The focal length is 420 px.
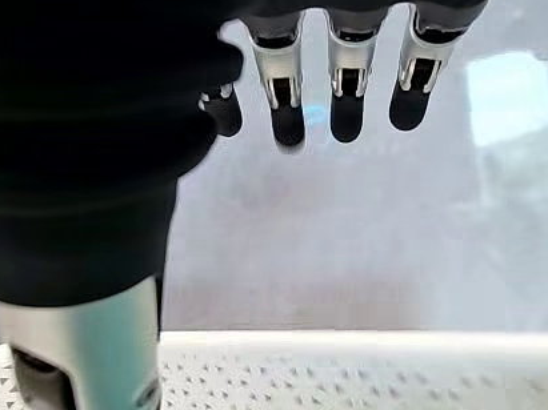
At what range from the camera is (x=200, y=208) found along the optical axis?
45.7 centimetres

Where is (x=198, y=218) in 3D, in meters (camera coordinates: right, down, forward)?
(-0.080, 0.016, 0.458)

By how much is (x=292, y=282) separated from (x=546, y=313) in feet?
0.821

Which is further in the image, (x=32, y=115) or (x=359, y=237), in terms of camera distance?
(x=359, y=237)

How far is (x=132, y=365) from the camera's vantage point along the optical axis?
0.095 m

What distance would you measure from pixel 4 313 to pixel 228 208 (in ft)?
1.212

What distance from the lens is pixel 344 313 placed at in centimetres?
42.4

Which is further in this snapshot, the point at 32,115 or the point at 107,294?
the point at 107,294

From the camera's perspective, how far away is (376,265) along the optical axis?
41.5 centimetres

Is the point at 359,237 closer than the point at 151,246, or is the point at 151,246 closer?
the point at 151,246

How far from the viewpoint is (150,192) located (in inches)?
2.60

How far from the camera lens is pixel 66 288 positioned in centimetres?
7.5

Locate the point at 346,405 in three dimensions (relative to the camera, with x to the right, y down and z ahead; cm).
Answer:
(4.2, 11.7, 23.5)

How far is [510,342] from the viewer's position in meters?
0.203

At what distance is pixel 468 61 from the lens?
391 mm

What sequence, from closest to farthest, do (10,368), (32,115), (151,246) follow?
(32,115)
(151,246)
(10,368)

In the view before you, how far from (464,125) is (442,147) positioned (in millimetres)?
28

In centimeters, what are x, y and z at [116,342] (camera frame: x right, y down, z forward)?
(-3.3, 2.9, 9.0)

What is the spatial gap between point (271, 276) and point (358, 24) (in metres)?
0.344

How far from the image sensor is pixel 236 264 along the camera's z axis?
0.449 metres

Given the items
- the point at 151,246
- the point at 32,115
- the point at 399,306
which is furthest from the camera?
the point at 399,306

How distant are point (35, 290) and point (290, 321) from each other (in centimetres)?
38.7

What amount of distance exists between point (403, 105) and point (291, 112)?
50mm
